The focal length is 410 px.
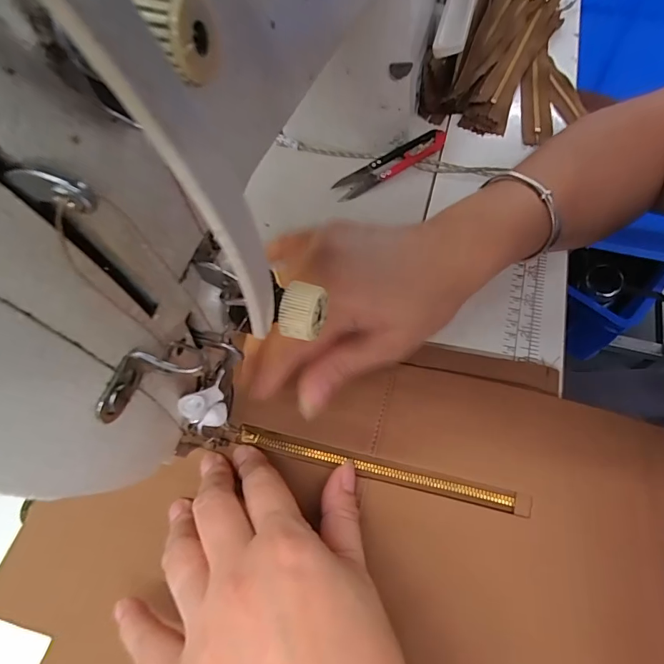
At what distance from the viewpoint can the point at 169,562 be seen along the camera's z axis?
193mm

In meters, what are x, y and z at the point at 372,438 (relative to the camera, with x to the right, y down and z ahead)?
(0.026, 0.064, 0.243)

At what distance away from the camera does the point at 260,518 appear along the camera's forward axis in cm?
18.9

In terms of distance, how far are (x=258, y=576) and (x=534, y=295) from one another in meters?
0.242

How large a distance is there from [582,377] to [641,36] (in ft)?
1.886

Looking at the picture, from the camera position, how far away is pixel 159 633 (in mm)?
183

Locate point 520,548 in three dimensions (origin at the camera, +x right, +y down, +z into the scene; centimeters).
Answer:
(10.2, 11.6, 20.6)

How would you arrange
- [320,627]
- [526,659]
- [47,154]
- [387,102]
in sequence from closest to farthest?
[47,154]
[320,627]
[526,659]
[387,102]

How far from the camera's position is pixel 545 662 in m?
0.184

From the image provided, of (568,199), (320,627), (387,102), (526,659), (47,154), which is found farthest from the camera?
(387,102)

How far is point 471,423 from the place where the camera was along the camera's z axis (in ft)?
0.777

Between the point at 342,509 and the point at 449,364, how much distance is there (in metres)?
0.111

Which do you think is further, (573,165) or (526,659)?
(573,165)

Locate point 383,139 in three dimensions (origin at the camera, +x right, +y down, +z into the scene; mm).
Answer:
(46, -163, 352)

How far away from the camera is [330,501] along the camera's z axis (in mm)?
218

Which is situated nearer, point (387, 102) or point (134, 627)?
point (134, 627)

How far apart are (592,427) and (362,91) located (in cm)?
28.5

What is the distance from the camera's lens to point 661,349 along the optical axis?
83.3 centimetres

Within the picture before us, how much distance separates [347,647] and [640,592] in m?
0.161

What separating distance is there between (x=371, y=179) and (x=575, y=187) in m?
0.159

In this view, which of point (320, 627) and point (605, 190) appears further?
point (605, 190)

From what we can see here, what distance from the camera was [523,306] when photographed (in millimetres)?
276

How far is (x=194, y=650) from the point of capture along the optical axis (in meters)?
0.162
